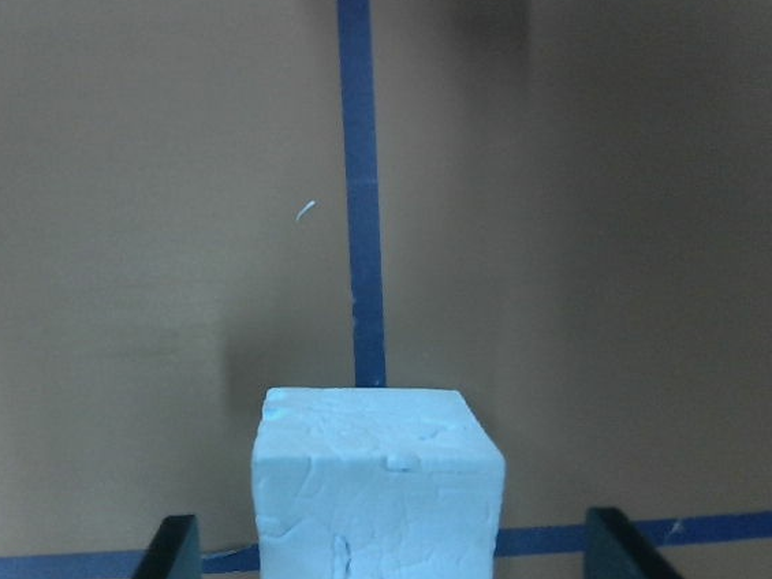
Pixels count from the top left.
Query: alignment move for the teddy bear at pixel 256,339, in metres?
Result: teddy bear not found
